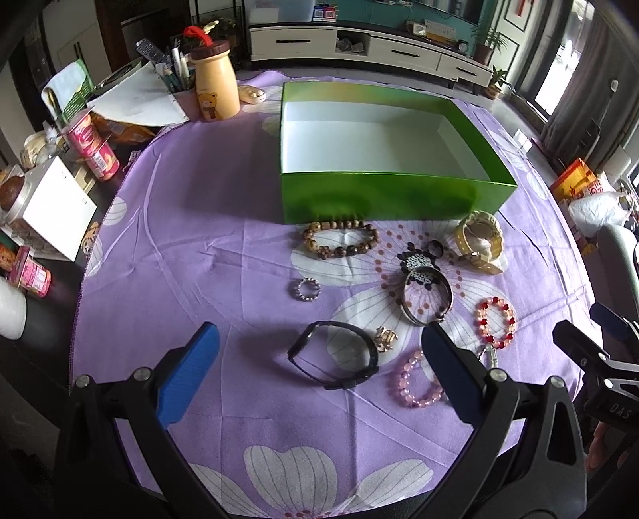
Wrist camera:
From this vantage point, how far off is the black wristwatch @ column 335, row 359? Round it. I'd say 8 inches.
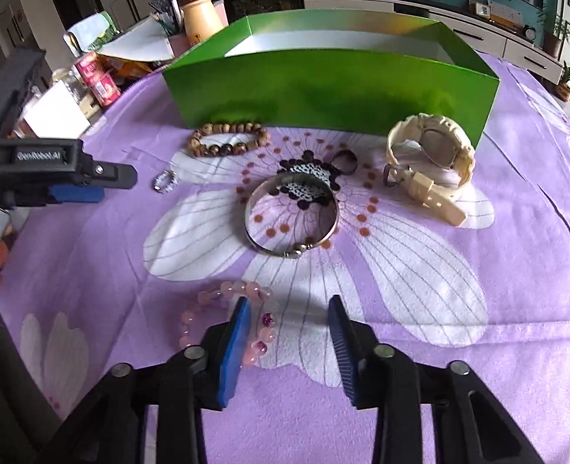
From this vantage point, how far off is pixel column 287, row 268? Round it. I'd say 6 inches.
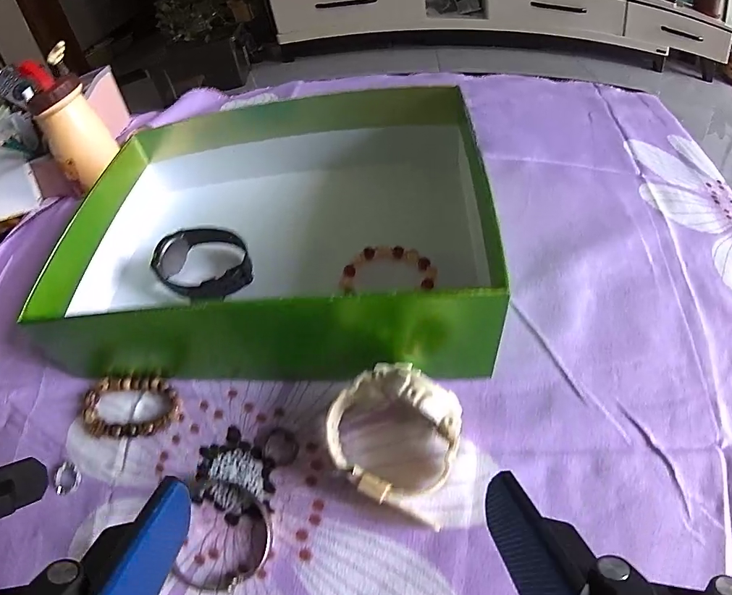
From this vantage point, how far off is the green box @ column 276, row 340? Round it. I'd say 8 inches.
